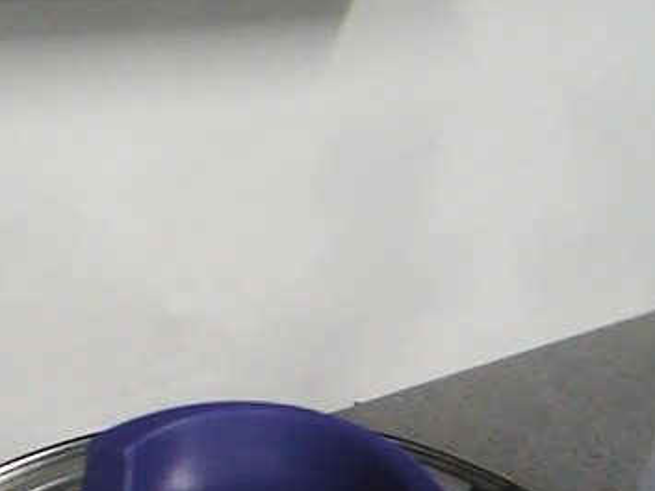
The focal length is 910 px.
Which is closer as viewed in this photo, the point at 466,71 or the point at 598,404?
the point at 466,71

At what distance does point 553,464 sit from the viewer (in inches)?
22.48

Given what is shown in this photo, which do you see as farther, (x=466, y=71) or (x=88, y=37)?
(x=466, y=71)

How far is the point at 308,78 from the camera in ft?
1.567

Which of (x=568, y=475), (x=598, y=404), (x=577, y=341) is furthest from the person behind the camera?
(x=577, y=341)

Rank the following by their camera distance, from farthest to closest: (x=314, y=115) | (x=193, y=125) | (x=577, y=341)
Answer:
(x=577, y=341) → (x=314, y=115) → (x=193, y=125)

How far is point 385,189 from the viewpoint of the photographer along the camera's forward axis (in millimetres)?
540

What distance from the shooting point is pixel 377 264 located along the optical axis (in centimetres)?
56.2

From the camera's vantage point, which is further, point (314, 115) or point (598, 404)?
point (598, 404)

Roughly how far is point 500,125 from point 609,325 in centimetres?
24.4

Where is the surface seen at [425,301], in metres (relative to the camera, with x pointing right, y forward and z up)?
(0.064, 0.604, -0.036)

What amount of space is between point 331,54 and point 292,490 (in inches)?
14.65

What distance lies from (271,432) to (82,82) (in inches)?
11.95

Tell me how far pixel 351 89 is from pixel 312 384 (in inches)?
7.41

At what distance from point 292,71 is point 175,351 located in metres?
0.162

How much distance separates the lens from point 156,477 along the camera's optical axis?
0.130 m

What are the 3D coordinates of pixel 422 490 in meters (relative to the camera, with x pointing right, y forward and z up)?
(0.013, 0.125, -0.033)

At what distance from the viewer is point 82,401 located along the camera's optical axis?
18.52 inches

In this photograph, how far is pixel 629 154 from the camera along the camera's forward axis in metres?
0.661

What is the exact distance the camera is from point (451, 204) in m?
0.579

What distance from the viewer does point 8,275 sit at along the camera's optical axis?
417 mm

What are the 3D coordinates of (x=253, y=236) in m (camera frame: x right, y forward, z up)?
(-0.040, 0.496, 0.005)

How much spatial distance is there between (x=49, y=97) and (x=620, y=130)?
40.3cm
